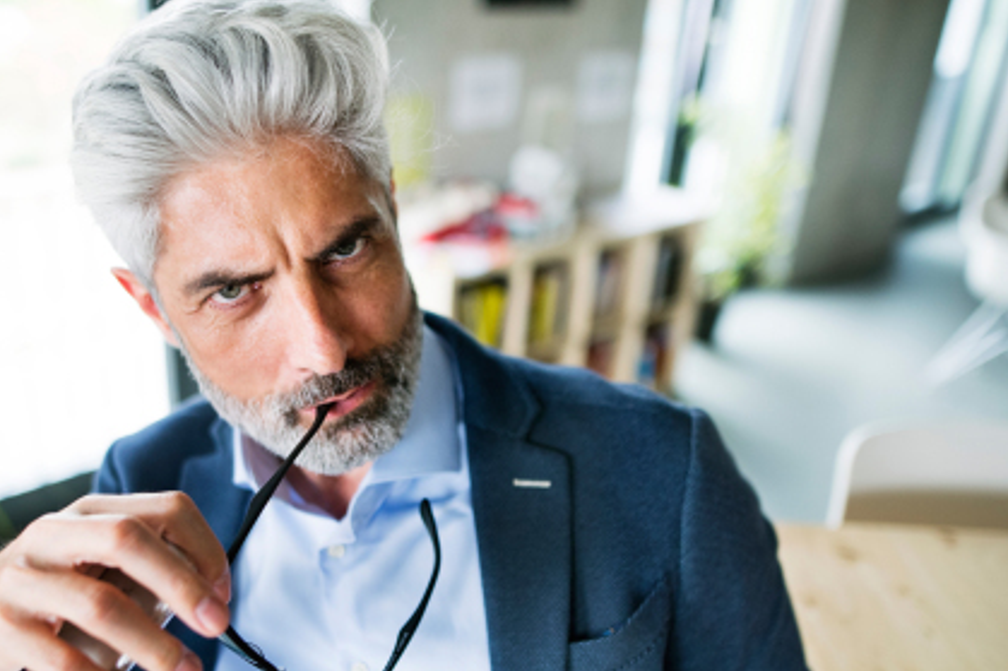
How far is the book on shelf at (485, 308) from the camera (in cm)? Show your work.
Edge pixels: (497, 278), (496, 347)
Physical size ≈ 24.7 cm
Size in the image = √((497 − 496)² + (347 − 278)²) = 69 px
Focal length ≈ 820 px
Distance from the camera = focal length × physical size / size in the image = 820 × 24.7 / 69 = 293.5 cm
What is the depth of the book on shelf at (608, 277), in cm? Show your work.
Edge pixels: (611, 247), (605, 317)
Physical size ≈ 29.1 cm
Size in the image = √((611 − 605)² + (317 − 247)²) = 70 px
Distance from the camera = focal length × physical size / size in the image = 820 × 29.1 / 70 = 340.9 cm
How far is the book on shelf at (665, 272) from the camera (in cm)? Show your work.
Edge pixels: (674, 235), (660, 308)
Physical size ≈ 32.8 cm
Size in the image = √((674 − 660)² + (308 − 235)²) = 74 px
Distance from the camera = focal length × physical size / size in the image = 820 × 32.8 / 74 = 363.5 cm
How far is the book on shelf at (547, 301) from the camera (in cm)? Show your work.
Edge pixels: (551, 265), (544, 348)
Physical size ≈ 32.3 cm
Size in the image = √((551 − 544)² + (348 − 265)²) = 83 px
Distance from the camera = focal length × physical size / size in the image = 820 × 32.3 / 83 = 319.1 cm
